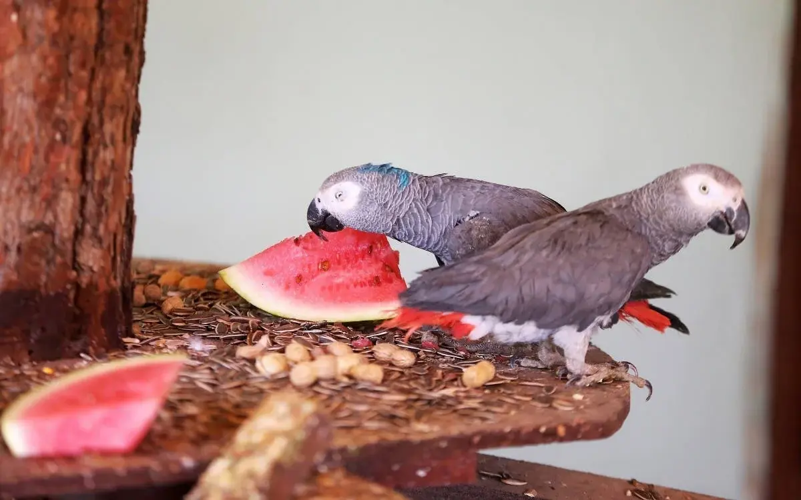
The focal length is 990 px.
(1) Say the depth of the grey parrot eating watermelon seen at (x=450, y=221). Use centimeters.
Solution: 80.0 centimeters.
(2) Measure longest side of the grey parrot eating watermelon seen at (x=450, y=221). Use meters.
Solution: 0.299 meters.
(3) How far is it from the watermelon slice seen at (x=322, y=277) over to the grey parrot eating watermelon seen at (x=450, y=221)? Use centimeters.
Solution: 12.8 centimeters.
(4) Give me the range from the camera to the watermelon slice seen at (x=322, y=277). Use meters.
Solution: 0.850 meters.
